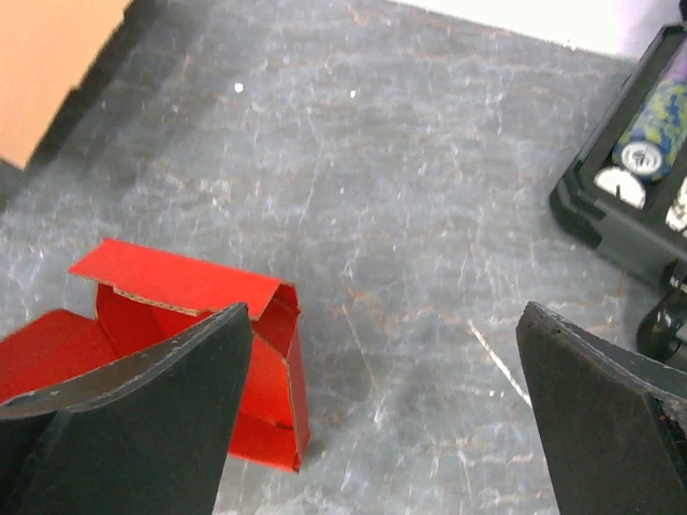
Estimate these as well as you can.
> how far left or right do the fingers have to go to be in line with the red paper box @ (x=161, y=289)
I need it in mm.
89 mm left
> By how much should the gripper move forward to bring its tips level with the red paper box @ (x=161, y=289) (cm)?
Approx. 2.6 cm
